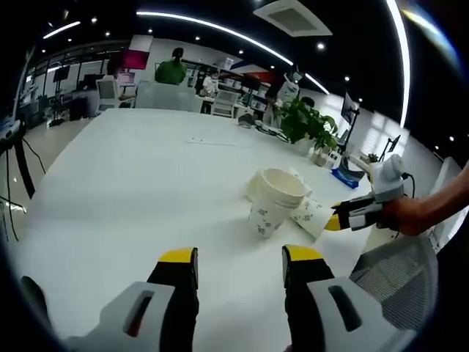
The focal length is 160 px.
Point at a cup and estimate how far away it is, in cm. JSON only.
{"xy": [281, 193], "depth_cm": 19.9}
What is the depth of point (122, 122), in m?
0.522
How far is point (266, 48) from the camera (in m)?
3.114
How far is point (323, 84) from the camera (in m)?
4.425
